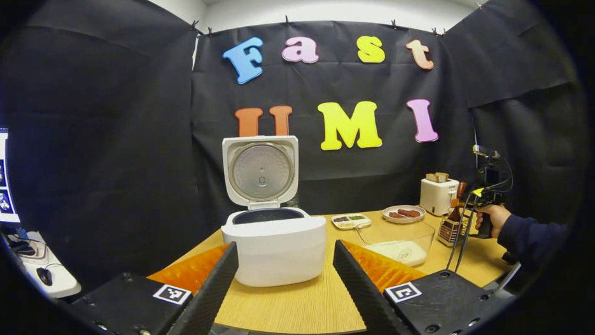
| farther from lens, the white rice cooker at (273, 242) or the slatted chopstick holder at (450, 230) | The slatted chopstick holder |
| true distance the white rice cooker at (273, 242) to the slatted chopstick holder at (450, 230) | 50.4 cm |
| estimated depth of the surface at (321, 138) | 105.8 cm |
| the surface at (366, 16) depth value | 101.8 cm |
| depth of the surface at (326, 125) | 105.6 cm |
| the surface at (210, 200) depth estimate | 112.5 cm |
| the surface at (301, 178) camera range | 105.7 cm |
